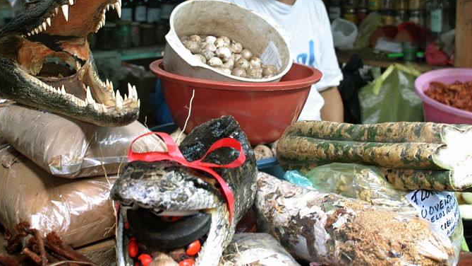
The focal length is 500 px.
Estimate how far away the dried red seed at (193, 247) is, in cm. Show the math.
Endpoints: (199, 240), (188, 255)
Physical size ≈ 3.3 cm
Size in the image = sqrt((199 - 188)^2 + (255 - 240)^2) = 19 px
Depth = focal length * physical size / size in the image = 500 * 3.3 / 19 = 86.8 cm
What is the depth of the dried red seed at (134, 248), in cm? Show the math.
Endpoints: (133, 237), (133, 258)
Physical size ≈ 3.6 cm
Size in the image = 258 - 237 = 21 px
Depth = focal length * physical size / size in the image = 500 * 3.6 / 21 = 85.7 cm
